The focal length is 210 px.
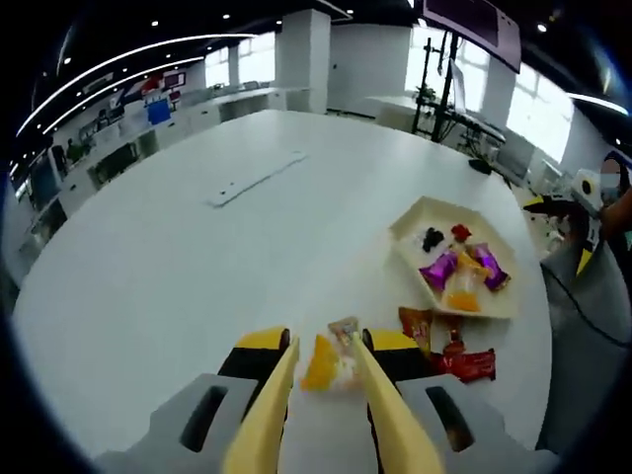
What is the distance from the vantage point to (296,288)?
214 mm

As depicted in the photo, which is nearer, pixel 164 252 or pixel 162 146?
pixel 164 252

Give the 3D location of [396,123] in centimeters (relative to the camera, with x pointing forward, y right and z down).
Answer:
(184.7, 75.0, -120.1)

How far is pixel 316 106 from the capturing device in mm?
3669

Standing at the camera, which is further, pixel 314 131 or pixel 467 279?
pixel 314 131

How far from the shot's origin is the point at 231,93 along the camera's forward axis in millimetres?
3236

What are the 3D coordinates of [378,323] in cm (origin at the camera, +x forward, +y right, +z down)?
(18.8, 5.3, 8.2)

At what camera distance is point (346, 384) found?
0.405 ft

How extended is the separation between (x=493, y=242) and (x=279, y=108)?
3.15 metres

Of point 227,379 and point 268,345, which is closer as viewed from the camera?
point 227,379

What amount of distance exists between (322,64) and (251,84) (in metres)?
1.57

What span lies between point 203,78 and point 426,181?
6.17 m

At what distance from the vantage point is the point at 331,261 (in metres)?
0.24

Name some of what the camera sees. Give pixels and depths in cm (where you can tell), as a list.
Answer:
- worktop [178,267]: 22.1 cm
- brownish wrapper [416,326]: 16.9 cm
- small candy [332,360]: 13.1 cm
- tray [412,259]
- flat white strip [259,178]: 38.0 cm

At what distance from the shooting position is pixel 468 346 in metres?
0.16

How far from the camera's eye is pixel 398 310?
197mm

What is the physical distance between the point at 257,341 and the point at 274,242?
0.18 metres

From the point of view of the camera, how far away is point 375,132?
26.25 inches
